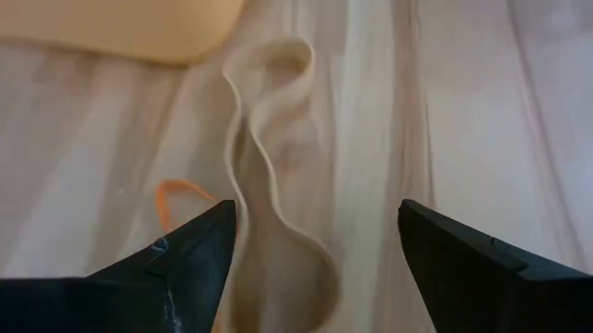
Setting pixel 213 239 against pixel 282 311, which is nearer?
pixel 213 239

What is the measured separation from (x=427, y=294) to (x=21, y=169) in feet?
0.59

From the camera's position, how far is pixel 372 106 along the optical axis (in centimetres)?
15.1

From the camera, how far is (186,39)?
158 millimetres

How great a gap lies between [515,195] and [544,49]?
0.10 meters

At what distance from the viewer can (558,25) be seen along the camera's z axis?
17.3 centimetres

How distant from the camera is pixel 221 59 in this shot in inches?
6.72

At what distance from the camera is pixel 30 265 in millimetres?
121

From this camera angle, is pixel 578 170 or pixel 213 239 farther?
pixel 578 170

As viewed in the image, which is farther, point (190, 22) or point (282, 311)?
point (190, 22)

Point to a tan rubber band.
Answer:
[289, 45]

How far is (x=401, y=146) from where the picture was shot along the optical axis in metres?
0.14

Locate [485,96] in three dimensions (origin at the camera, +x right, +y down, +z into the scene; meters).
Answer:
(0.097, -0.035, 0.151)

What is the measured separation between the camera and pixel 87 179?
5.43 inches

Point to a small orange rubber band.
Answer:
(181, 196)

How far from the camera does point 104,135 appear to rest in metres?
0.15

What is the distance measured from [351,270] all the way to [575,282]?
0.07 meters

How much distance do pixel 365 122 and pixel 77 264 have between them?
0.14 meters

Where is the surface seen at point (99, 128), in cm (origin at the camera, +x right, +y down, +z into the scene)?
(-9.9, -1.9, 15.1)
